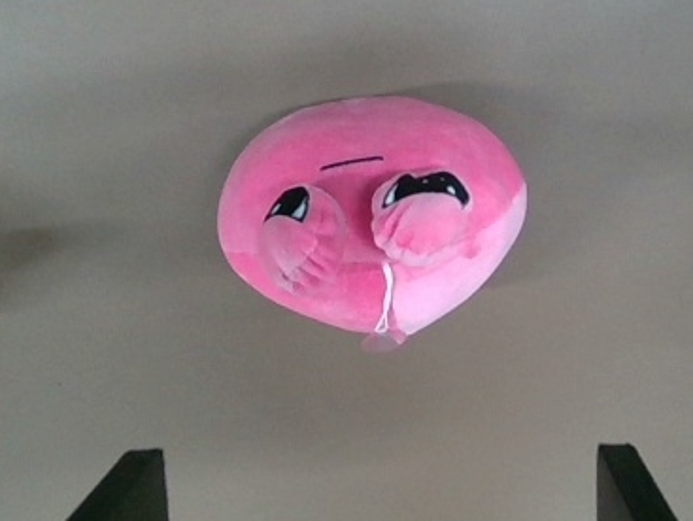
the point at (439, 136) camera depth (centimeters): 40.0
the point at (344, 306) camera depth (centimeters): 42.5
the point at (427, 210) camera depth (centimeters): 33.4
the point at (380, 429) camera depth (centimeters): 60.4
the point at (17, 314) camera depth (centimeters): 60.6
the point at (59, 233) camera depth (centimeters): 57.4
